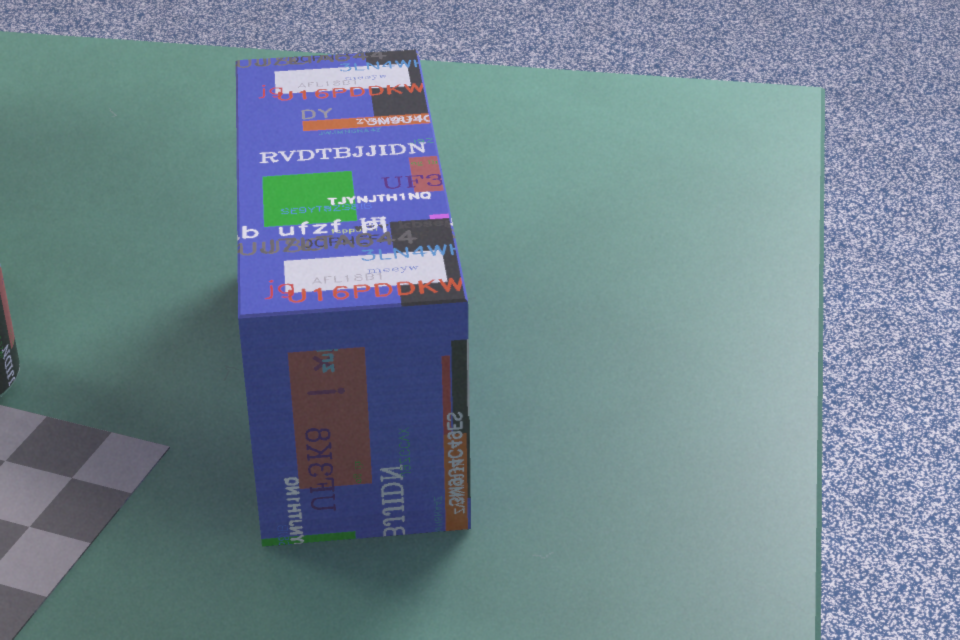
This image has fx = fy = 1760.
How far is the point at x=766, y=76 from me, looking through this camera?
225.9 cm
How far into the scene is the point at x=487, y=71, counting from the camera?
84.5 cm
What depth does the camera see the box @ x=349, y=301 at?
52.2 cm
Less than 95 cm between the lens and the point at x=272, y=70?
Yep
